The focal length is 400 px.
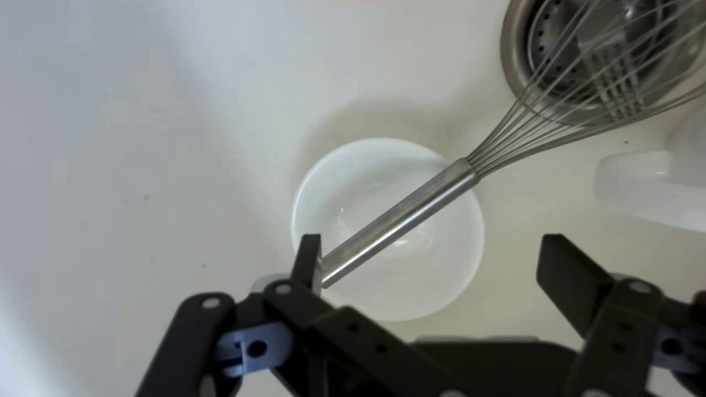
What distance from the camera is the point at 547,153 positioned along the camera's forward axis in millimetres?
287

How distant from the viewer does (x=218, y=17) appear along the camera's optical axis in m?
0.284

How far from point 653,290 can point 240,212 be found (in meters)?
0.250

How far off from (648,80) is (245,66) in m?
0.265

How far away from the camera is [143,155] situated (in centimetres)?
24.1

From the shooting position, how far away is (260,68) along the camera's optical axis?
295 millimetres

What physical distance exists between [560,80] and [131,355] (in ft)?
0.981

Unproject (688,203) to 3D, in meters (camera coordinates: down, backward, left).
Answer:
(0.001, -0.166, -0.136)

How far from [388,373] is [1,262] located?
0.601 feet

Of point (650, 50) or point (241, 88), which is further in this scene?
point (241, 88)

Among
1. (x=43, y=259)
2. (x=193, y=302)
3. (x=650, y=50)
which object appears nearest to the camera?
(x=193, y=302)

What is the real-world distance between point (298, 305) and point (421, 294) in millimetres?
216

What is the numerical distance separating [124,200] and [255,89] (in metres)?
0.123

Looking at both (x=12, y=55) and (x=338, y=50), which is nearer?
(x=12, y=55)

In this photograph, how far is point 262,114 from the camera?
302 mm

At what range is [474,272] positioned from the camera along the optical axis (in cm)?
29.7

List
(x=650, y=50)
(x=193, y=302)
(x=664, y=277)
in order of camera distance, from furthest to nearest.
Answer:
1. (x=664, y=277)
2. (x=650, y=50)
3. (x=193, y=302)

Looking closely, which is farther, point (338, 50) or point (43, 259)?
point (338, 50)

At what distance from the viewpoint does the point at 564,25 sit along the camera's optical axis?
256 millimetres

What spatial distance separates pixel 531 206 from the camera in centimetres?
29.8

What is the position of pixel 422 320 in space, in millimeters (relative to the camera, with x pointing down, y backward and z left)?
(99, -335, -55)

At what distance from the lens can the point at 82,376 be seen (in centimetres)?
18.9

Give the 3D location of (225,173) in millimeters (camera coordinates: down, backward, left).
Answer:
(-19, -294, 94)
